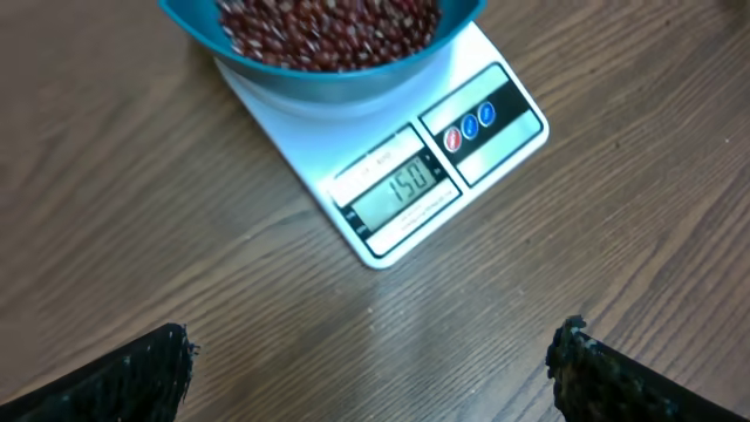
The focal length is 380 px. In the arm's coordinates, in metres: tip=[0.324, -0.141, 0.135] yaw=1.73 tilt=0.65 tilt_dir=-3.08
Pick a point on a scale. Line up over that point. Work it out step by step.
Scale: pixel (492, 140)
Spot straight below the gripper: (358, 309)
Error right in the picture ≈ 0.083 m
Error up in the picture ≈ 0.106 m
Picture right, in the arm's axes = (cos(yaw), sin(yaw)) = (cos(1.73), sin(1.73)) = (-0.159, 0.987)
Picture up, in the arm's axes = (-sin(yaw), cos(yaw)) = (-0.987, -0.159)
Move = error right × picture right + error up × picture up = 0.083 × (-0.159, 0.987) + 0.106 × (-0.987, -0.159) = (-0.118, 0.065) m
New position = tip + move = (0.324, -0.141) + (-0.118, 0.065) = (0.206, -0.076) m
Length of the move = √((-0.118)² + 0.065²) = 0.135 m
Lined up before the move (within 0.02 m)? 0.135 ≥ 0.02, so no
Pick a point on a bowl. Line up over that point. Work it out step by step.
Bowl: pixel (340, 76)
Spot straight below the gripper: (358, 309)
Error right in the picture ≈ -0.011 m
Error up in the picture ≈ 0.095 m
Picture right, in the arm's axes = (cos(yaw), sin(yaw)) = (cos(1.73), sin(1.73)) = (-0.159, 0.987)
Picture up, in the arm's axes = (-sin(yaw), cos(yaw)) = (-0.987, -0.159)
Move = error right × picture right + error up × picture up = -0.011 × (-0.159, 0.987) + 0.095 × (-0.987, -0.159) = (-0.092, -0.026) m
New position = tip + move = (0.324, -0.141) + (-0.092, -0.026) = (0.232, -0.167) m
Length of the move = √((-0.092)² + (-0.026)²) = 0.096 m
Lined up before the move (within 0.02 m)? 0.096 ≥ 0.02, so no
